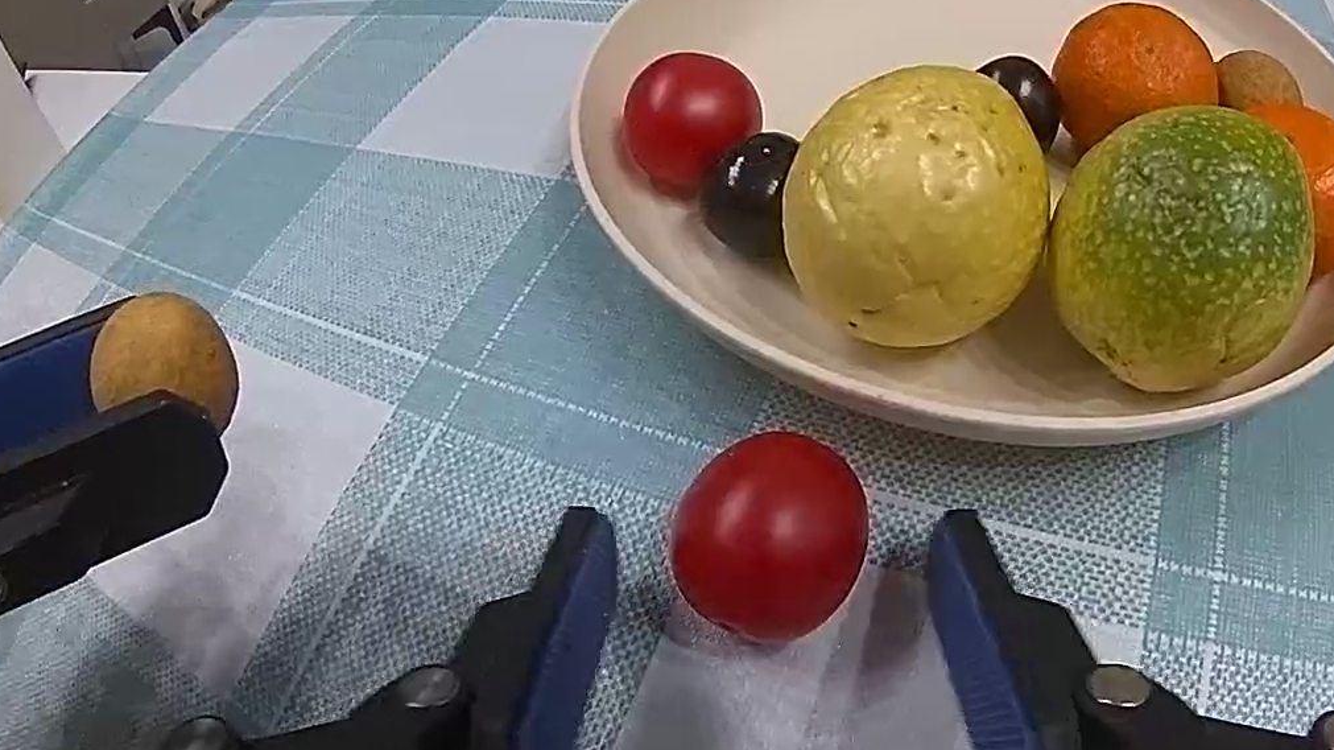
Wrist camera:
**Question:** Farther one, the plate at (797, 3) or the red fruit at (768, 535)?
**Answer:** The farther one is the plate.

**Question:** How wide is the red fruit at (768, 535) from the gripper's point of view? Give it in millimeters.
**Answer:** 28 mm or so.

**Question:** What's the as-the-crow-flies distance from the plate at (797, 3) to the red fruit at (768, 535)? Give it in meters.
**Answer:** About 0.17 m, straight-line.

